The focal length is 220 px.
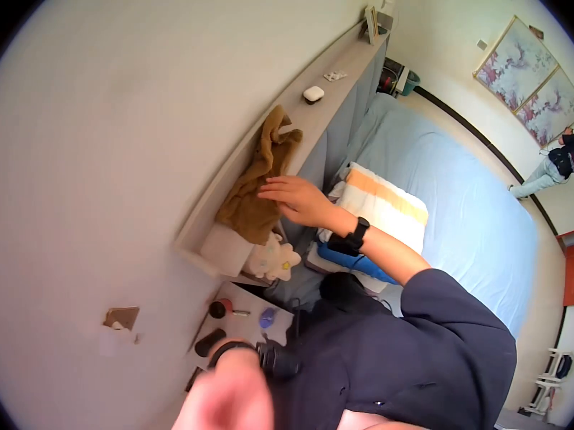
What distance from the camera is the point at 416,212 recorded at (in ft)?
2.552

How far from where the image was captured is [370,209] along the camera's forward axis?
2.458ft

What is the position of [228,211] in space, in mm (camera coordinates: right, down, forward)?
(-130, -8, 480)

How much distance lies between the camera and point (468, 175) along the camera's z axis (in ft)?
3.722

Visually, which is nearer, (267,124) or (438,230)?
(267,124)

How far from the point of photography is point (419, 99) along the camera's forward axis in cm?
169.7

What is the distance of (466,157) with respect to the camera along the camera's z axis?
1.203 metres

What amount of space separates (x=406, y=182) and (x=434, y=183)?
214mm

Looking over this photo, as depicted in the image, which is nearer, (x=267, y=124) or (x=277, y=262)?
(x=267, y=124)

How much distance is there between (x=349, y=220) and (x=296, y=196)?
10.5 centimetres

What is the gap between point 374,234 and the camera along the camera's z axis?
1.282 feet

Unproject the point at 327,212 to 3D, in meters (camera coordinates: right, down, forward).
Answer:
(0.073, -0.004, 0.395)

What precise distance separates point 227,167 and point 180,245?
0.184 metres

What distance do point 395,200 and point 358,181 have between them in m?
0.170

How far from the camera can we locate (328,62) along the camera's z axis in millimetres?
674

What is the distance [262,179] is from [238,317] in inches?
24.27

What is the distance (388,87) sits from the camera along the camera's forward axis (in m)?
1.298

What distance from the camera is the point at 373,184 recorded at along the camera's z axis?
0.790m

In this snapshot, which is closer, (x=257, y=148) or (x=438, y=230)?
(x=257, y=148)

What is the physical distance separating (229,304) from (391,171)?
104.0 cm

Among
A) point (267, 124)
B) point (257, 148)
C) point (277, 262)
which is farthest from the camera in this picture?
point (277, 262)

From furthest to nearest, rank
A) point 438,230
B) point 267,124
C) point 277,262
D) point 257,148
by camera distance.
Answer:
point 438,230, point 277,262, point 257,148, point 267,124

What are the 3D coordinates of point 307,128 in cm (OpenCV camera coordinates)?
(5.4, -23.8, 57.2)
